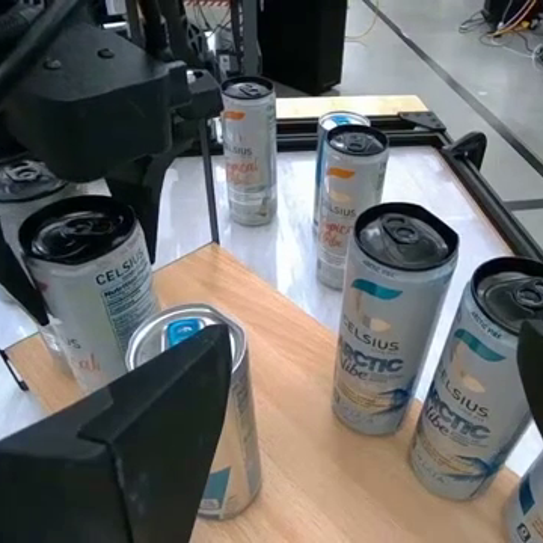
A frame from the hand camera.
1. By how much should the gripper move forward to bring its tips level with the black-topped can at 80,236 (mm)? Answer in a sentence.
Counting only the direction the gripper points, the black-topped can at 80,236 is ahead of the jaw tips by 128mm.
